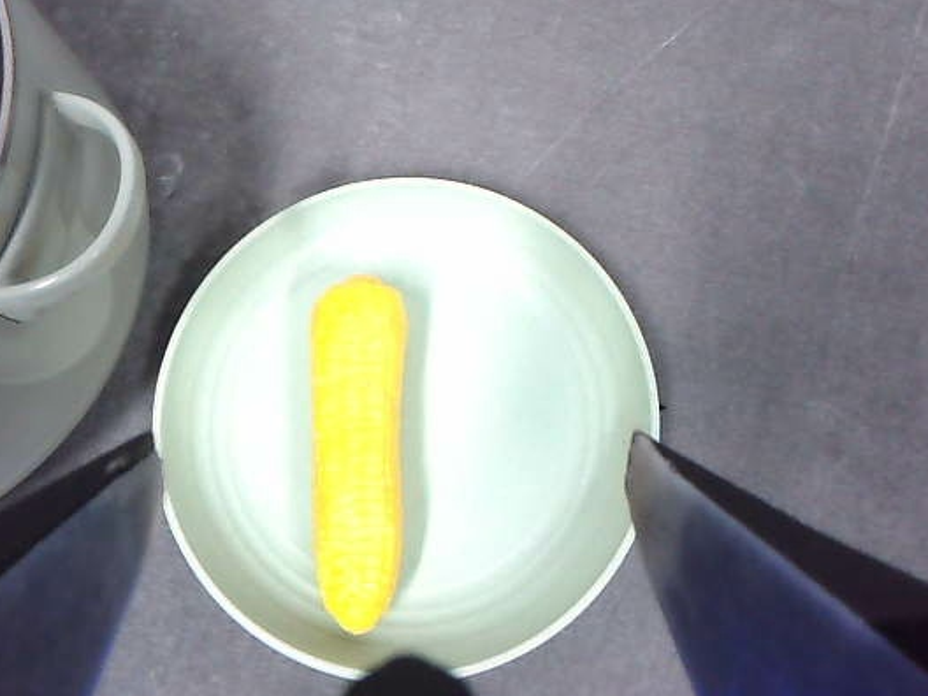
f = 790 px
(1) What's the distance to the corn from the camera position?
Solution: 313 mm
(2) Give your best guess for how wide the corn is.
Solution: 32 mm
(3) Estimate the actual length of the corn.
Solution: 135 mm
